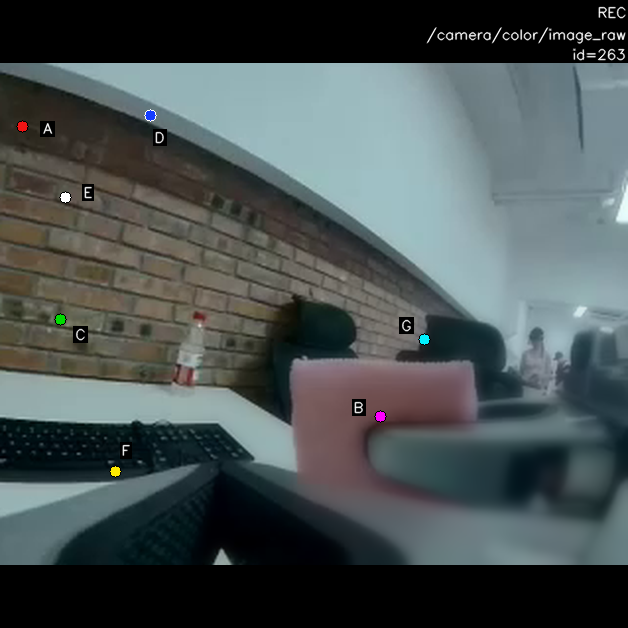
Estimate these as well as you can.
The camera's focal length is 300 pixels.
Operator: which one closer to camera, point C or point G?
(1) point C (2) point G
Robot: 1
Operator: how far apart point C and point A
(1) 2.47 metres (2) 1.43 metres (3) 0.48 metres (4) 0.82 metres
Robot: 3
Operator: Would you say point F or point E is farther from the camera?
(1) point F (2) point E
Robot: 2
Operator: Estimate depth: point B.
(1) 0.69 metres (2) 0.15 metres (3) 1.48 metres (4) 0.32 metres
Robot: 2
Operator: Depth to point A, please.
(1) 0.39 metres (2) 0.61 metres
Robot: 1
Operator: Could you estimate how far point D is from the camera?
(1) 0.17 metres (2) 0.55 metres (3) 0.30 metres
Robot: 2
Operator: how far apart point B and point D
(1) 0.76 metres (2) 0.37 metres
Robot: 1
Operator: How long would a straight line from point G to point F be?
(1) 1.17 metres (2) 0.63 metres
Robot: 1
